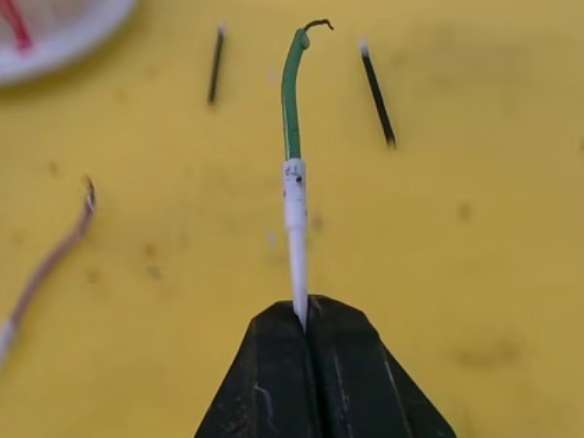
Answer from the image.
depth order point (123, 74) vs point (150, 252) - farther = point (123, 74)
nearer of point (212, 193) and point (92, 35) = point (212, 193)
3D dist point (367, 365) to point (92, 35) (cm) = 20.2
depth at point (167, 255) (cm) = 17.3
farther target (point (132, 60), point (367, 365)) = point (132, 60)
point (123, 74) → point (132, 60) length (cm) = 0.9
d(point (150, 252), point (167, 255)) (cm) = 0.6
